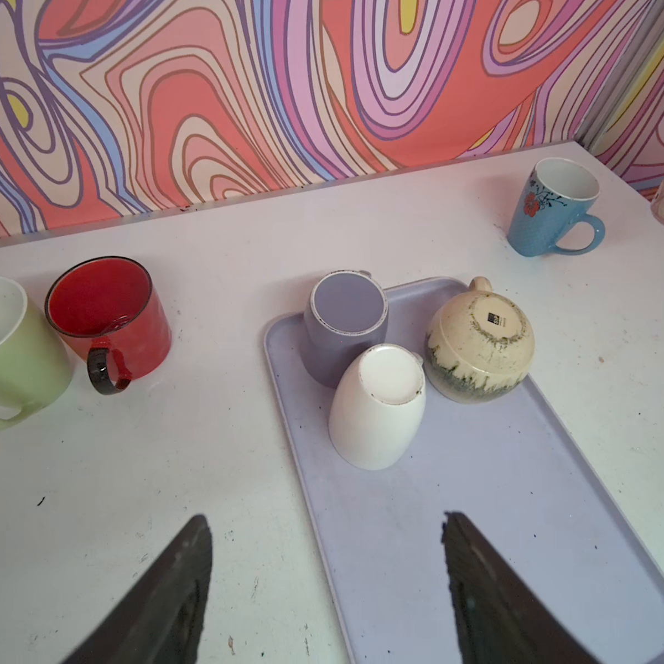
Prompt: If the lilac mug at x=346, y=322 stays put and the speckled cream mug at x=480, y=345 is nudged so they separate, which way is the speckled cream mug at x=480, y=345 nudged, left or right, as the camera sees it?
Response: right

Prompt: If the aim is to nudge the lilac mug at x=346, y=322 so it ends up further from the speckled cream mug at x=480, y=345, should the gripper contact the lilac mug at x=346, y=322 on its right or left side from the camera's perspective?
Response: right

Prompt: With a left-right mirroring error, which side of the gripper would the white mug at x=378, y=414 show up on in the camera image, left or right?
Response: left

